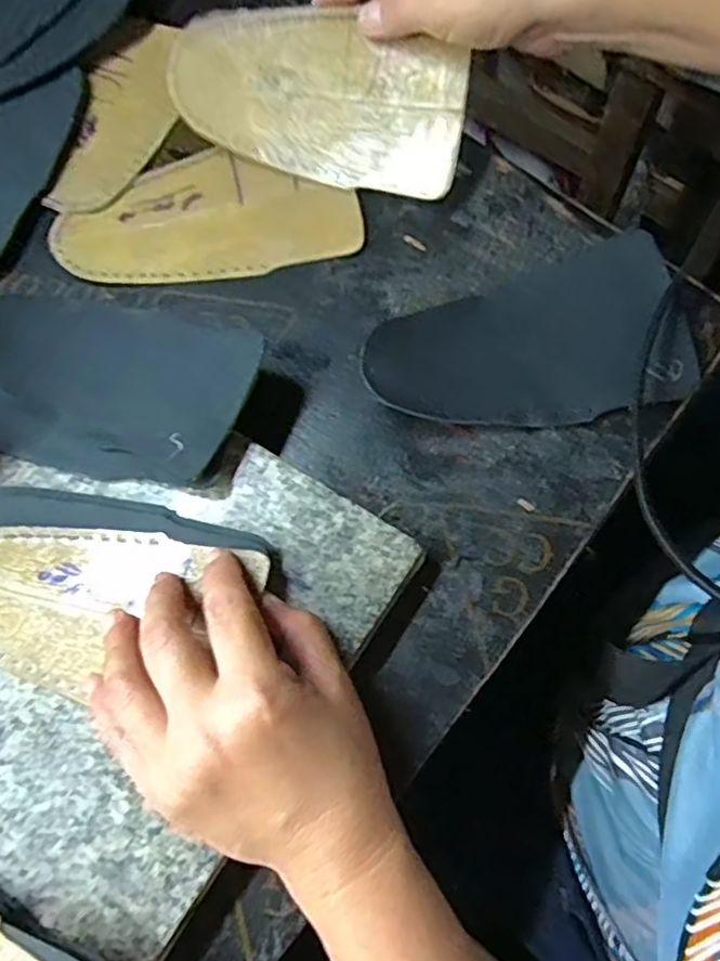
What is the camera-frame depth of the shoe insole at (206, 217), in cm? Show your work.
Opposite edges: (48, 230), (359, 201)
Physical size across the view ≈ 17.4 cm
Size in the image = √((359 − 48)² + (230 − 201)²) = 312 px
Focal length ≈ 680 px
Distance from the camera = focal length × physical size / size in the image = 680 × 17.4 / 312 = 37.9 cm
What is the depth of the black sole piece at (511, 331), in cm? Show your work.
Opposite edges: (366, 383), (672, 276)
Physical size across the view ≈ 16.9 cm
Size in the image = √((672 − 366)² + (383 − 276)²) = 324 px
Distance from the camera = focal length × physical size / size in the image = 680 × 16.9 / 324 = 35.5 cm
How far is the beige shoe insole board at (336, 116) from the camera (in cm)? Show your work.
Opposite edges: (167, 71), (464, 116)
Physical size across the view ≈ 16.2 cm
Size in the image = √((464 − 167)² + (116 − 71)²) = 300 px
Distance from the camera = focal length × physical size / size in the image = 680 × 16.2 / 300 = 36.7 cm
